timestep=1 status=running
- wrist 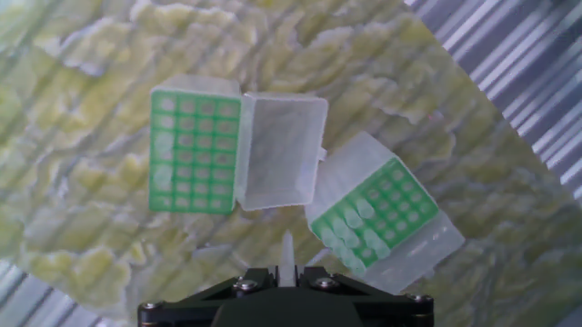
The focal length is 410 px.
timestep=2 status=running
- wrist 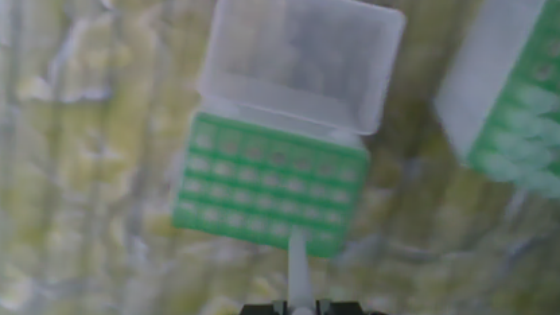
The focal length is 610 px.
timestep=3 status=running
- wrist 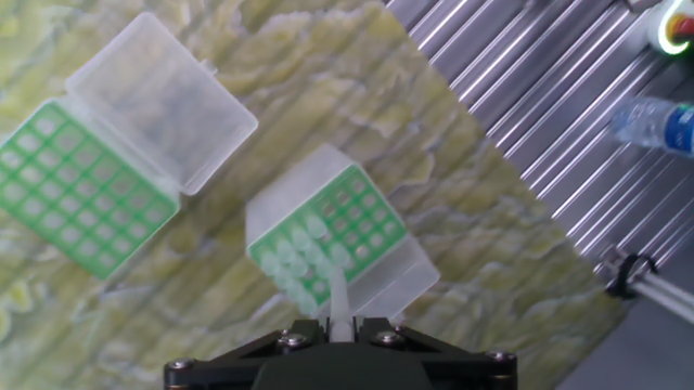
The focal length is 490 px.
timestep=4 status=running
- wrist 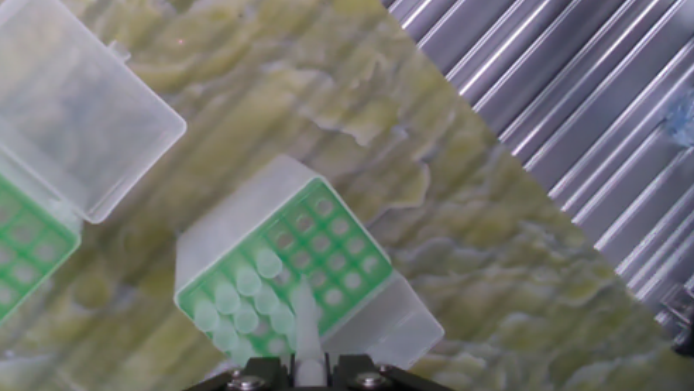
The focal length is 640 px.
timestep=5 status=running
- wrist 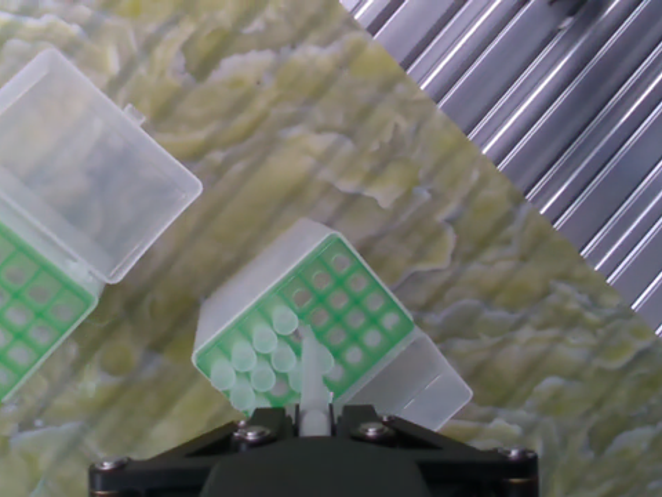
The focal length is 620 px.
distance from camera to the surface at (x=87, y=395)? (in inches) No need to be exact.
20
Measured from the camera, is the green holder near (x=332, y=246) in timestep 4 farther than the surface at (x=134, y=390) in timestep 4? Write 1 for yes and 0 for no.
0
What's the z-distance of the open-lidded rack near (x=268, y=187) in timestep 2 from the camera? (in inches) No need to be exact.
17
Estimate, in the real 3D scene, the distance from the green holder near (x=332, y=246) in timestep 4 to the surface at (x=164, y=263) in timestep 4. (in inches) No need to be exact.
7
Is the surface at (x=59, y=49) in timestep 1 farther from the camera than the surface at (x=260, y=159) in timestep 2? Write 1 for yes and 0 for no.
1
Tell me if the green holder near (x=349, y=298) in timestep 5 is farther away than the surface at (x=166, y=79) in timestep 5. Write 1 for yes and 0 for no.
0
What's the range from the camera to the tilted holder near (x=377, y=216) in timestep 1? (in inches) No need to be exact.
18
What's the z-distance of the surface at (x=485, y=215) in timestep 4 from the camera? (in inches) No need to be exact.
24
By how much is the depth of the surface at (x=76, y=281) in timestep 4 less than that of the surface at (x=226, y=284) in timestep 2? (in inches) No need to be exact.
4
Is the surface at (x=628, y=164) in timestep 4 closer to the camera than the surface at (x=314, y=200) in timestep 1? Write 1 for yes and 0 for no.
0
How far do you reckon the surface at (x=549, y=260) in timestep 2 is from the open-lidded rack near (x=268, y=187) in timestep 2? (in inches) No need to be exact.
13
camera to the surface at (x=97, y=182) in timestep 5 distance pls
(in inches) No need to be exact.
19
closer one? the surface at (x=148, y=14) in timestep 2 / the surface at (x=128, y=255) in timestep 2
surface at (x=148, y=14) in timestep 2
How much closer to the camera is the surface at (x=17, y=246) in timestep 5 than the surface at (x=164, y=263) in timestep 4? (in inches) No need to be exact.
7
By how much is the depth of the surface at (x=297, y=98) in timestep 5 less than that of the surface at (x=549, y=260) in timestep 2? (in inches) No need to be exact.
3
